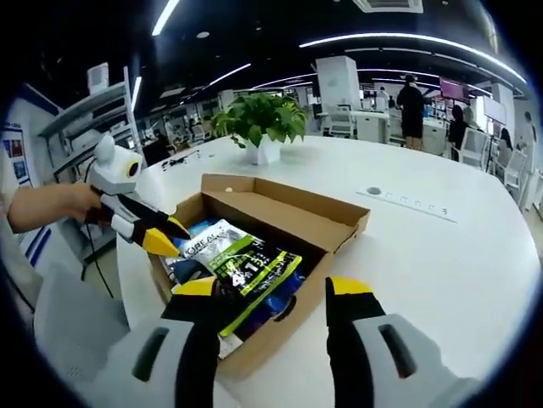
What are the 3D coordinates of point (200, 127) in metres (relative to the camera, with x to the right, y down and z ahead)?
(-2.238, -2.323, 4.979)

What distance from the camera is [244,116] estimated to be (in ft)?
1.916

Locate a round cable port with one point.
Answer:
(373,191)

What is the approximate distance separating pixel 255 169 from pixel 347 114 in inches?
110.98

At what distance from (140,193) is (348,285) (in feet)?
3.167

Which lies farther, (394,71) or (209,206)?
(394,71)

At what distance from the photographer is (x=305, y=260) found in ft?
0.661

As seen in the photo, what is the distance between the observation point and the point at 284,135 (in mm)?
649

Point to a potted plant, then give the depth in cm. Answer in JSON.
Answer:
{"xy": [259, 123], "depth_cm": 59.6}

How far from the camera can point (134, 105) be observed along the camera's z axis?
12.872 ft

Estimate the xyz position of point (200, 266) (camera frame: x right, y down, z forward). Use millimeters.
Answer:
(-90, 82, 203)

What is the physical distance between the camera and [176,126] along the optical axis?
209.87 inches

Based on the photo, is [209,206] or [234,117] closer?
[209,206]

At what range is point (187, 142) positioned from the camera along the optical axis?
5036 mm

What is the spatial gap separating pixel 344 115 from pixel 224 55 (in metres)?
3.280

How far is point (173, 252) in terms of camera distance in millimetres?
175

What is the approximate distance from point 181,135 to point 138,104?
206.4 cm

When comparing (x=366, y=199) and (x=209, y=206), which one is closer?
(x=209, y=206)

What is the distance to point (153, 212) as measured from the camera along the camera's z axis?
0.772 feet

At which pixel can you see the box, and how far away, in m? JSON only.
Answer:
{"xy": [254, 344], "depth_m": 0.109}

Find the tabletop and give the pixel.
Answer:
(441, 263)
